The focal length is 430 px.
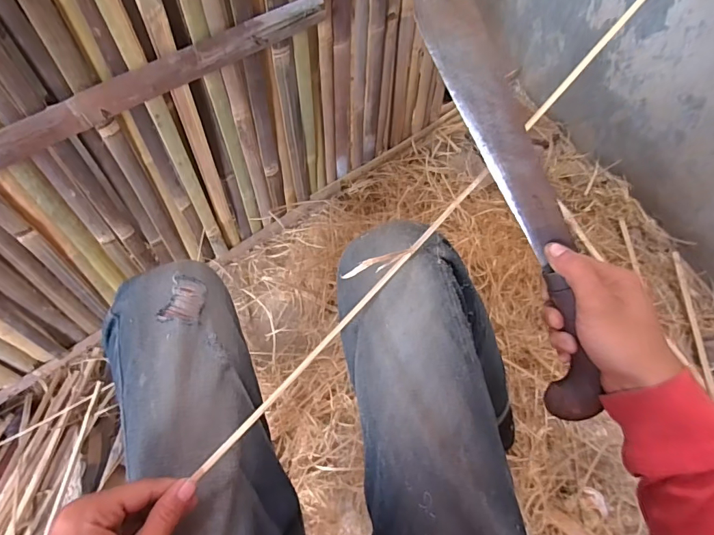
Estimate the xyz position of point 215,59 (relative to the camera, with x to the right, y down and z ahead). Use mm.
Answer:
(-196, -288, 583)

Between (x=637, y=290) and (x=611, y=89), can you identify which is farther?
(x=611, y=89)

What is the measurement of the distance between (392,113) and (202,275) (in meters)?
0.706

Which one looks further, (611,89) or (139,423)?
(611,89)

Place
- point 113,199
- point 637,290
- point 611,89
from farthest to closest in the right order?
point 611,89, point 113,199, point 637,290

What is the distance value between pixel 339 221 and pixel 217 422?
66.4 cm

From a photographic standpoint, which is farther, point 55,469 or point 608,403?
point 55,469

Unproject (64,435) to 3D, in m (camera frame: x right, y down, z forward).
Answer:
(-0.520, 0.298, 0.758)

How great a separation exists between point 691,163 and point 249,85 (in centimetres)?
95.1

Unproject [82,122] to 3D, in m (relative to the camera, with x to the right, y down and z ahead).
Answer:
(-0.346, -0.182, 0.526)

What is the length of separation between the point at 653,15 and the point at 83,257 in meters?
1.244

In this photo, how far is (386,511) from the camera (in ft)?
1.342

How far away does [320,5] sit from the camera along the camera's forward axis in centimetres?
65.2

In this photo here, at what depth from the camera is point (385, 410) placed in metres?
0.387

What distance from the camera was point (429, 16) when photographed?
363mm

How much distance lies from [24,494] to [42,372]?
0.203 m

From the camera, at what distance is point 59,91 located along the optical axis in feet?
1.676

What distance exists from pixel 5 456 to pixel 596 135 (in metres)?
1.486

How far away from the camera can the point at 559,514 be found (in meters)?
0.739

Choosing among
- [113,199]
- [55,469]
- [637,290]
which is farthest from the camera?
[55,469]

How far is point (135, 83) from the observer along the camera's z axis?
1.773 ft

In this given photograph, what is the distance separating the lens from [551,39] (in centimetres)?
120.8

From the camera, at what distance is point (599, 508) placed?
0.749m
